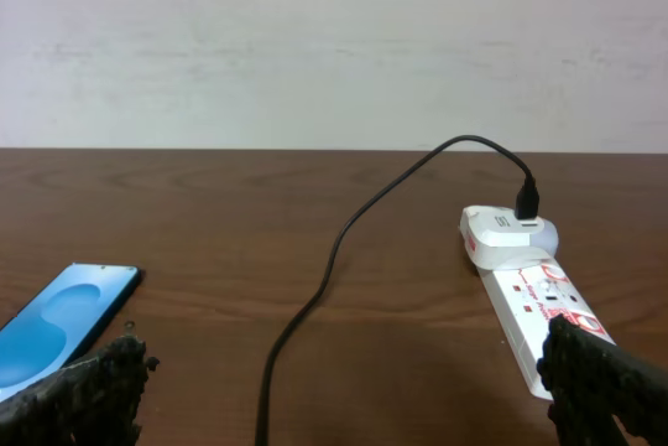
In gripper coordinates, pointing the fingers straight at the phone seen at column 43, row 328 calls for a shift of 218 millimetres left and 128 millimetres down.
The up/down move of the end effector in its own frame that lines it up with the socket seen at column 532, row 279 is 102 millimetres down.
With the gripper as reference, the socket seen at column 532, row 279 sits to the right.
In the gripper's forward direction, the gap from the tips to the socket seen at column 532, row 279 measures 199 millimetres.
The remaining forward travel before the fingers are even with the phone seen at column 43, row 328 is 167 millimetres.
